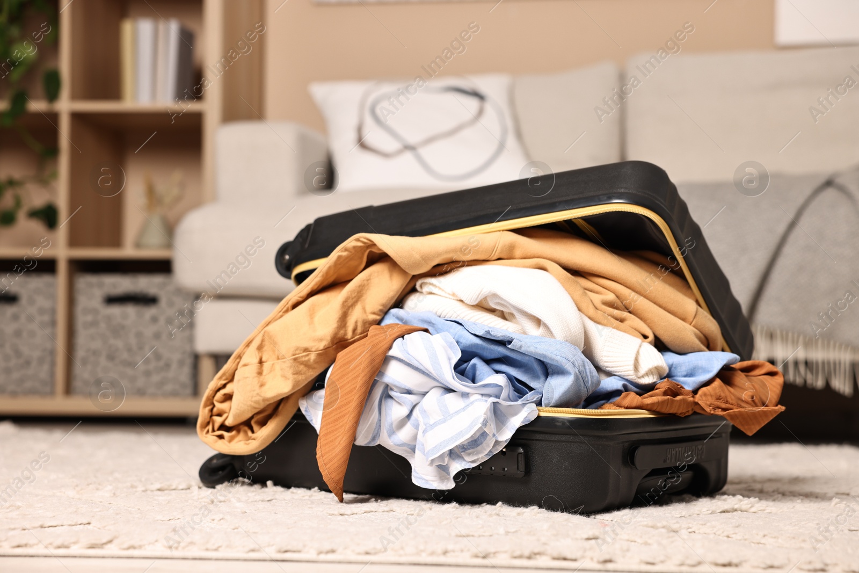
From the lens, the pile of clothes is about 1.25 m away.
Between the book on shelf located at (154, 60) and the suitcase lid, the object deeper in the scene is the book on shelf.
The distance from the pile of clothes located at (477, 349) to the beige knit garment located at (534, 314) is 0.08 m.
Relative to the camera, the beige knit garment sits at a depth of 1.23 m.
